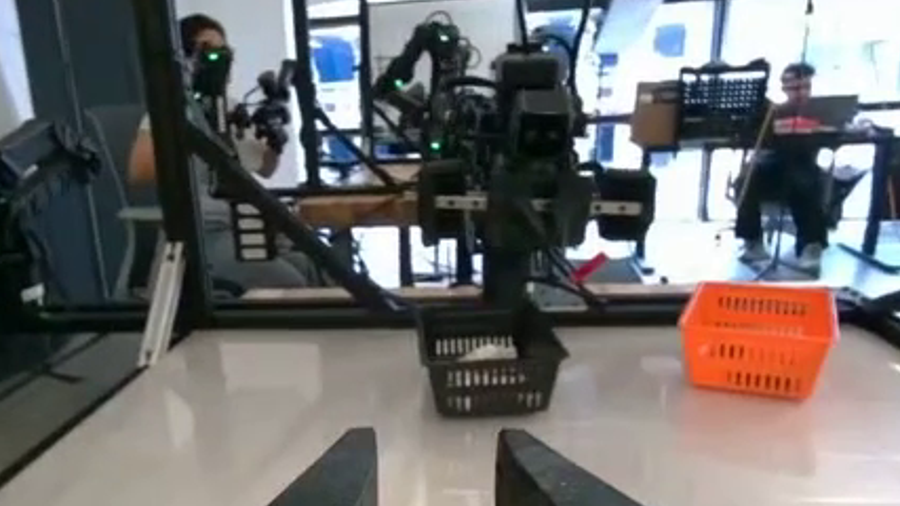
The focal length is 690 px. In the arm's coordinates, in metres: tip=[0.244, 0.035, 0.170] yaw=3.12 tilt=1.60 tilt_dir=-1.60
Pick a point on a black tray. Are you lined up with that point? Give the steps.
Black tray: pixel (494, 374)
Where the gripper would land if lowered straight down: below the picture
Error right in the picture ≈ 0.068 m
Error up in the picture ≈ 0.400 m
Picture right, in the arm's axes = (cos(yaw), sin(yaw)) = (cos(3.12), sin(3.12)) = (-1.000, 0.022)
Picture up, in the arm's axes = (-sin(yaw), cos(yaw)) = (-0.022, -1.000)
Move = error right × picture right + error up × picture up = 0.068 × (-1.000, 0.022) + 0.400 × (-0.022, -1.000) = (-0.077, -0.399) m
Goal = tip + move = (0.244, 0.035) + (-0.077, -0.399) = (0.167, -0.364) m
Length of the move = √((-0.077)² + (-0.399)²) = 0.406 m
Lined up (within 0.02 m)? 0.406 ≥ 0.02, so no
